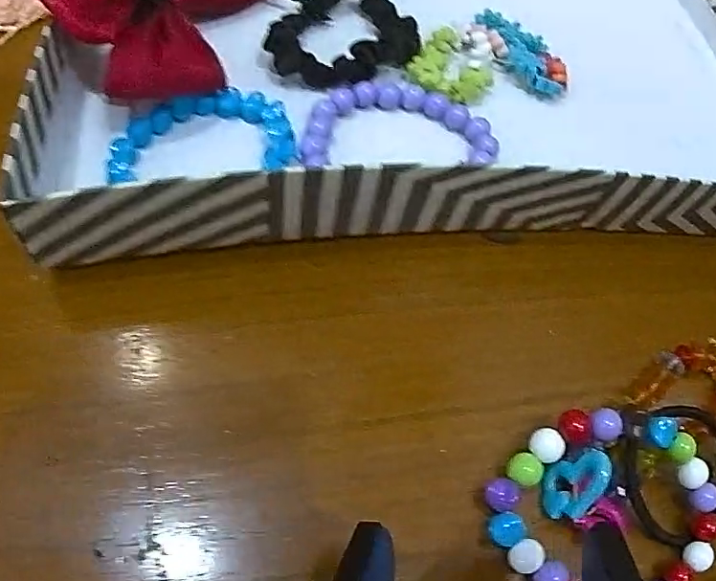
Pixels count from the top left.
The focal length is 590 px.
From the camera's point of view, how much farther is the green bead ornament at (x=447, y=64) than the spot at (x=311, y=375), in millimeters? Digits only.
65
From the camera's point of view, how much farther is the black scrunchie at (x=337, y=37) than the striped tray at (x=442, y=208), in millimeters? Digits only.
59
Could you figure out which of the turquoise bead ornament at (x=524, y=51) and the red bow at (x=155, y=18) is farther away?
turquoise bead ornament
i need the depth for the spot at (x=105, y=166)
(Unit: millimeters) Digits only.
190
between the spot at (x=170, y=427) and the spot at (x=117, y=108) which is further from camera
spot at (x=117, y=108)
